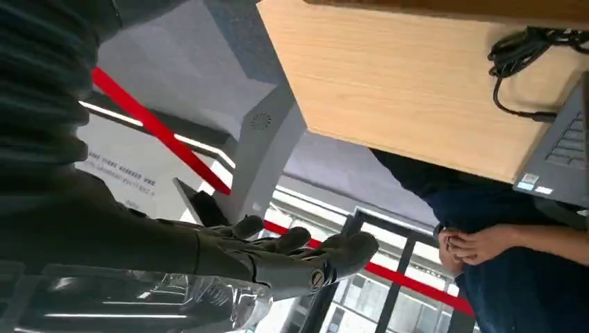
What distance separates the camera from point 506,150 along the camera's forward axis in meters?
0.427

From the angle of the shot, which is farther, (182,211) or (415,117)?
(182,211)

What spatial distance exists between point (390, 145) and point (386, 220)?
263.6 cm

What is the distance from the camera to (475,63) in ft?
1.023

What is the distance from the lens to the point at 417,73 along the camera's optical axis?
363 millimetres

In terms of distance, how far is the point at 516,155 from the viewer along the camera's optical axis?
1.399ft

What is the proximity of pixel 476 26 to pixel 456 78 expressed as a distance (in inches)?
2.95

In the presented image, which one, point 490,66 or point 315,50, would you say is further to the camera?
point 315,50

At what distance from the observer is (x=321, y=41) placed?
38.6 centimetres

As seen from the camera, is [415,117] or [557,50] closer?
[557,50]

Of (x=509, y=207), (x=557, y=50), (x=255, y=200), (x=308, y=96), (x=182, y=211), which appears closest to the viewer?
(x=557, y=50)

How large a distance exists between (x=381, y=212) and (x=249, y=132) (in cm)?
215.0

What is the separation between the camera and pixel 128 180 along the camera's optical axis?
3.138 m

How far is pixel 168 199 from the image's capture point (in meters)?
2.879

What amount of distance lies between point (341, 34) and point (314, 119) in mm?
250

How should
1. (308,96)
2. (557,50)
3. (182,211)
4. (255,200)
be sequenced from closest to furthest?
1. (557,50)
2. (308,96)
3. (255,200)
4. (182,211)

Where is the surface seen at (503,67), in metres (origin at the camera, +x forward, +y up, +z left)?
(0.292, 0.099, -0.205)

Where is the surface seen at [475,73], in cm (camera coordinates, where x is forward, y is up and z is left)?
(32.4, 10.3, -19.6)

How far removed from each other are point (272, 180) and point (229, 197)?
209mm

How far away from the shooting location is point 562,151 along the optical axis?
0.365 meters

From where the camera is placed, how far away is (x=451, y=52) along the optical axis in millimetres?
313

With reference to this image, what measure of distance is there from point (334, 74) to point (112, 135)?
12.397 feet

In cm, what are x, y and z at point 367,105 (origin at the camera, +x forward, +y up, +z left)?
(47.3, 9.9, -11.3)
